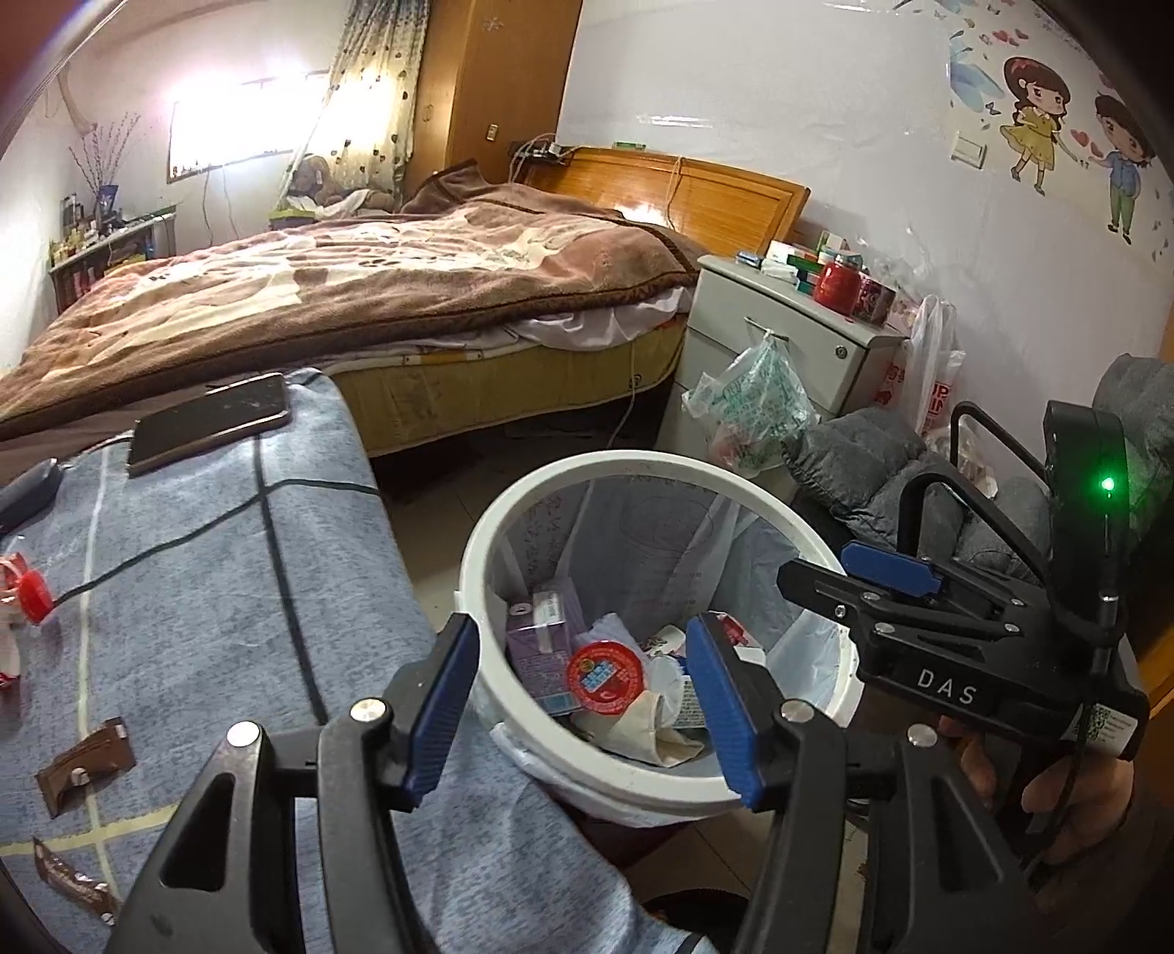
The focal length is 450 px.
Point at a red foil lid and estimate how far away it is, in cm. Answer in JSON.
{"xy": [605, 674], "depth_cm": 26.1}
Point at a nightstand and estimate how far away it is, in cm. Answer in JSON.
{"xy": [841, 359], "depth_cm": 65.7}
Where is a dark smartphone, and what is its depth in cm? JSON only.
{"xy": [234, 412], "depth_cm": 28.9}
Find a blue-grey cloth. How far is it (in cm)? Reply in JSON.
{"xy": [210, 534], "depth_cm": 20.4}
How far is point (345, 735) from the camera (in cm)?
6.5
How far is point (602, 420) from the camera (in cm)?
112.0
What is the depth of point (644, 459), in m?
0.327
